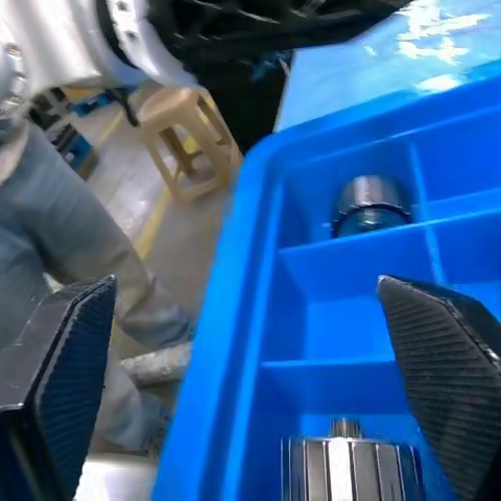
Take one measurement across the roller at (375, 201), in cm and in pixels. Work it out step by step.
Actual size ≈ 2.4 cm
Endpoints: (336, 209), (400, 197)
Size in pixels = √((400 - 336)² + (209 - 197)²) = 65 px
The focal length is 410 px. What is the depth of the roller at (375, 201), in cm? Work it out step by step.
Distance = focal length · actual size / size in pixels = 410 · 2.4 / 65 = 15.1 cm
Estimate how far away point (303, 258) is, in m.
0.156
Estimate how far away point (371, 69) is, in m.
0.315
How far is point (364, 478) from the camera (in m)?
0.103
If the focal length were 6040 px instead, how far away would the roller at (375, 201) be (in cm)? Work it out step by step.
Distance = focal length · actual size / size in pixels = 6040 · 2.4 / 65 = 223.0 cm
